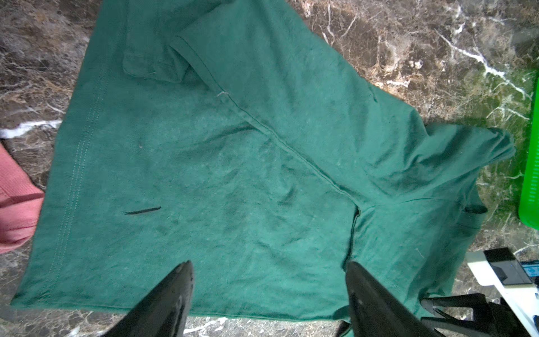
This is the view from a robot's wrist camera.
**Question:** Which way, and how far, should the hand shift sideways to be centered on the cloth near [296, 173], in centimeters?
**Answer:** right: 4.0 cm

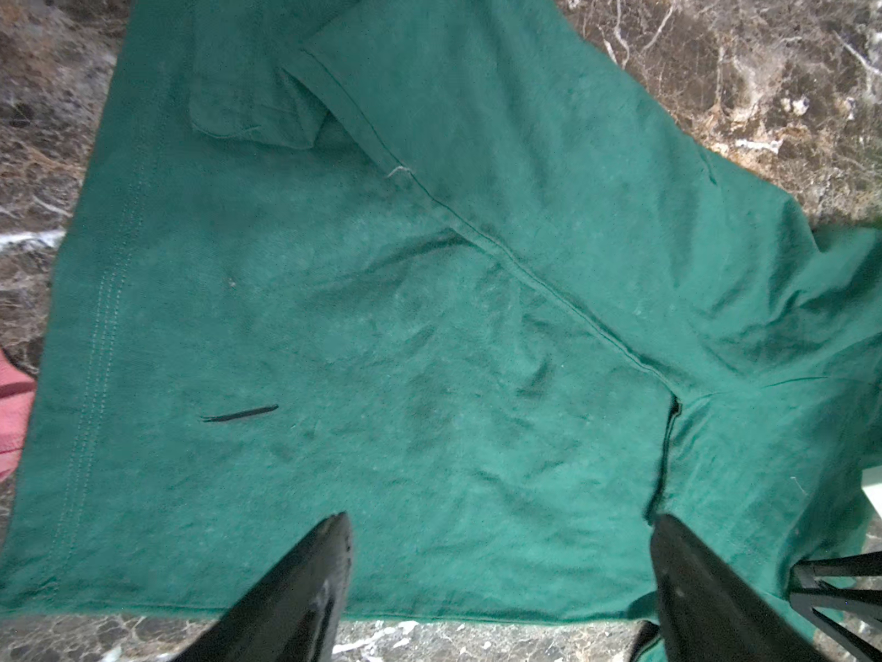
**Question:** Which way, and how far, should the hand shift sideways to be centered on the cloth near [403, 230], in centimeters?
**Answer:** left: 4.8 cm

